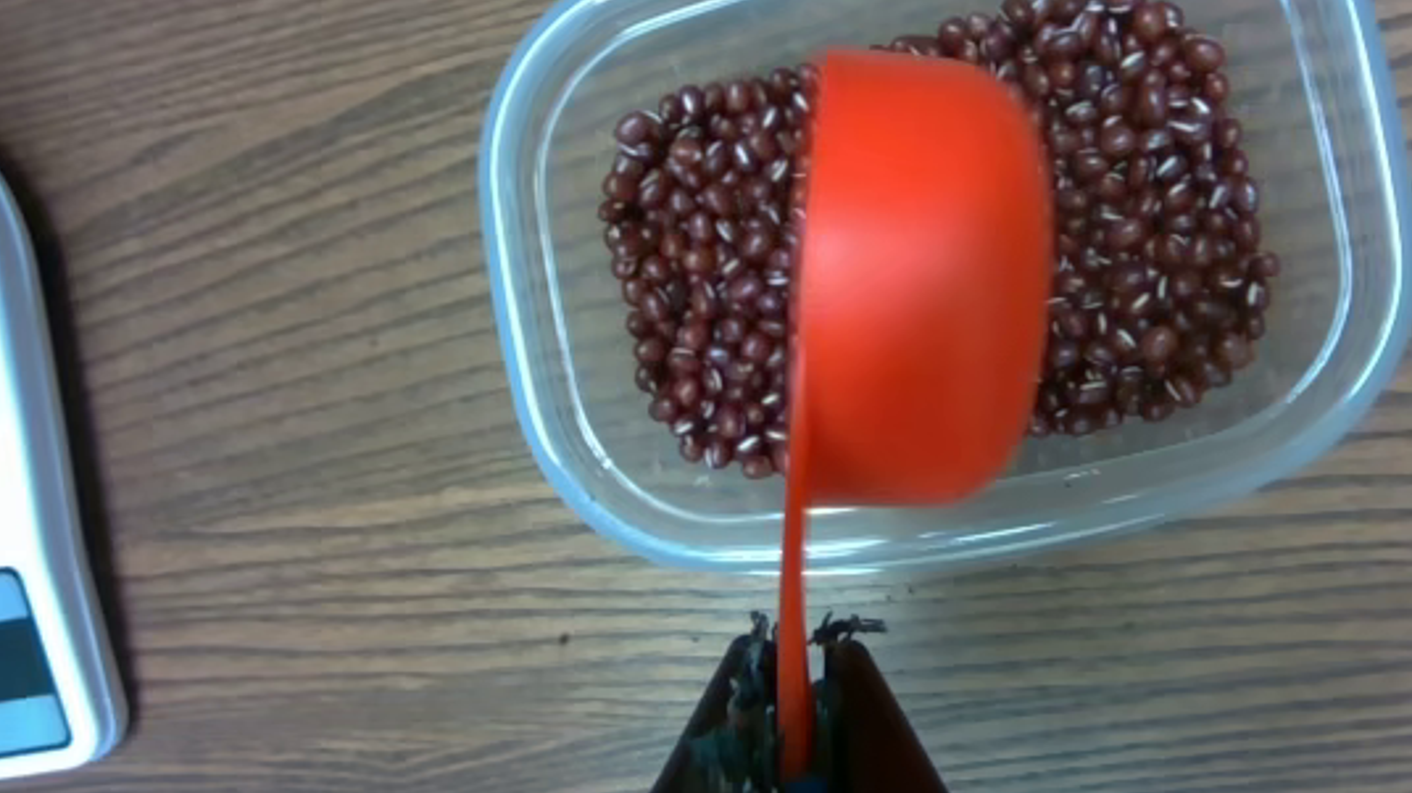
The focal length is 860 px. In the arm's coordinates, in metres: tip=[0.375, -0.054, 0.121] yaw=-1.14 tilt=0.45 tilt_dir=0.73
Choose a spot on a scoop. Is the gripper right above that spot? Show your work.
Scoop: at (923, 267)
Spot straight below the gripper: (867, 563)
Error right in the image ~ 0.011 m
Error up in the image ~ 0.046 m
Image right, in the arm's axes = (cos(yaw), sin(yaw)) = (cos(-1.14), sin(-1.14)) = (0.418, -0.909)
Image up, in the arm's axes = (-sin(yaw), cos(yaw)) = (0.909, 0.418)
Move = error right * image right + error up * image up = 0.011 * (0.418, -0.909) + 0.046 * (0.909, 0.418) = (0.046, 0.009) m
New position = tip + move = (0.375, -0.054) + (0.046, 0.009) = (0.421, -0.045) m
Distance to move = sqrt(0.046**2 + 0.009**2) = 0.047 m
Lined up (within 0.02 m)? 0.047 >= 0.02, so no
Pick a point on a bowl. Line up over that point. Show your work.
Bowl: at (678, 515)
Spot straight below the gripper: (867, 563)
Error right in the image ~ -0.036 m
Error up in the image ~ 0.007 m
Image right, in the arm's axes = (cos(yaw), sin(yaw)) = (cos(-1.14), sin(-1.14)) = (0.418, -0.909)
Image up, in the arm's axes = (-sin(yaw), cos(yaw)) = (0.909, 0.418)
Move = error right * image right + error up * image up = -0.036 * (0.418, -0.909) + 0.007 * (0.909, 0.418) = (-0.009, 0.036) m
New position = tip + move = (0.375, -0.054) + (-0.009, 0.036) = (0.366, -0.018) m
Distance to move = sqrt((-0.009)**2 + 0.036**2) = 0.037 m
Already lined up (within 0.02 m)? 0.037 >= 0.02, so no
